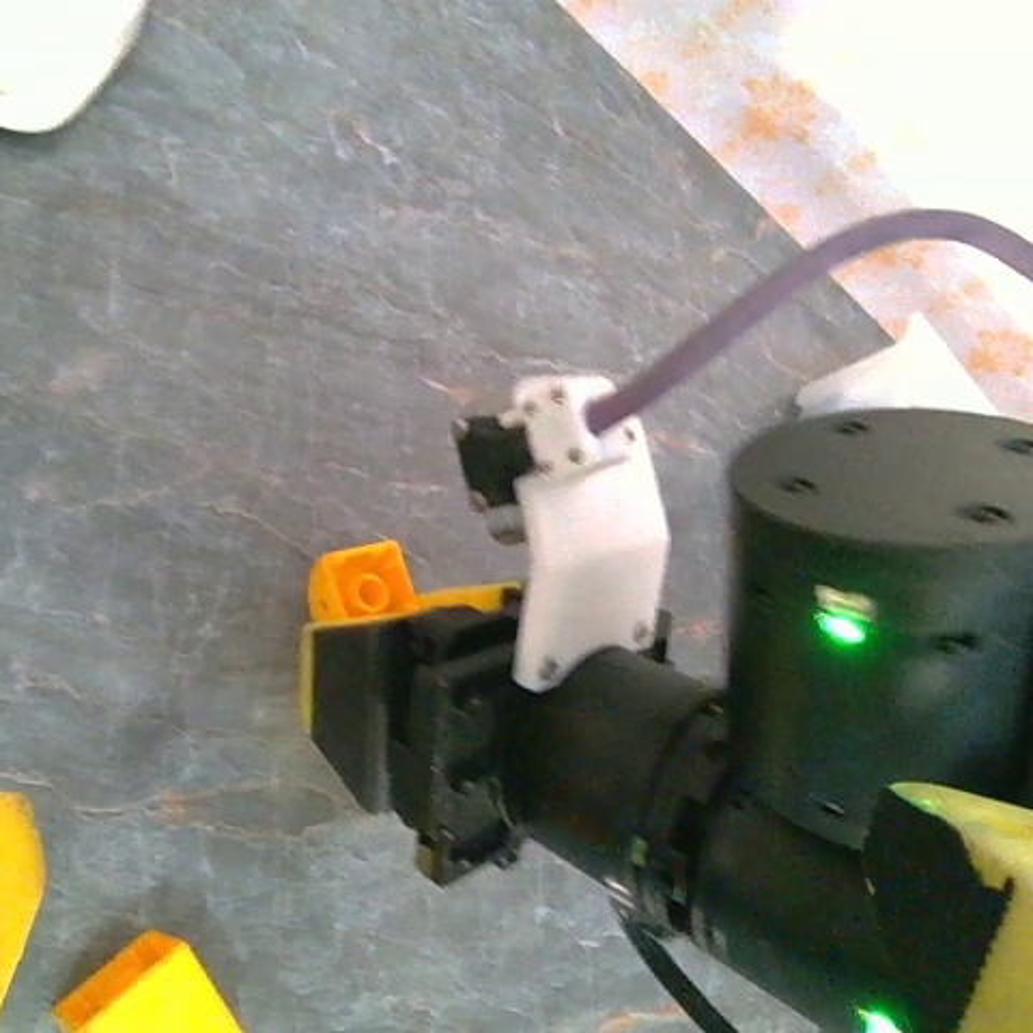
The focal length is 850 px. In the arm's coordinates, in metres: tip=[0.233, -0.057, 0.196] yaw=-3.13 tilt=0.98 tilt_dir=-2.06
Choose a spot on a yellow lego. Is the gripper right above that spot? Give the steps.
Yellow lego: pixel (153, 988)
Going straight down, the gripper lands at: (62, 838)
Offset right in the picture: about 0.021 m
Offset up in the picture: about -0.036 m
Picture right, in the arm's axes = (cos(yaw), sin(yaw)) = (cos(-3.13), sin(-3.13)) = (-1.000, -0.012)
Picture up, in the arm's axes = (-sin(yaw), cos(yaw)) = (0.012, -1.000)
Move = offset right * picture right + offset up * picture up = 0.021 * (-1.000, -0.012) + (-0.036) * (0.012, -1.000) = (-0.021, 0.036) m
Goal = tip + move = (0.233, -0.057) + (-0.021, 0.036) = (0.212, -0.021) m
Distance to move = sqrt((-0.021)^2 + 0.036^2) = 0.042 m
Lined up (within 0.02 m)? 0.042 >= 0.02, so no
